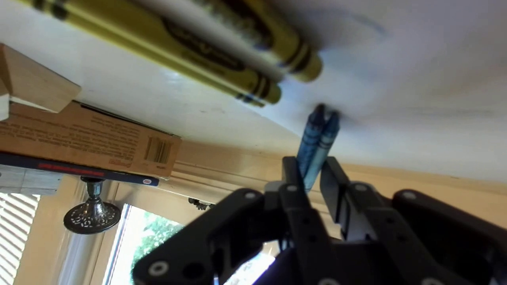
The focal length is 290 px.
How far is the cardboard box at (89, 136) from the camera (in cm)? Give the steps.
Real size ≈ 5.0 cm
Edges: (85, 165), (94, 110)
Size in the image = √((94 − 85)² + (165 − 110)²) = 56 px
Depth = focal length × real size / size in the image = 290 × 5.0 / 56 = 25.9 cm
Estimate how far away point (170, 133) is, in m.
0.338
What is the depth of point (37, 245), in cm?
59.0
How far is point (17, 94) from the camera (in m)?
0.141
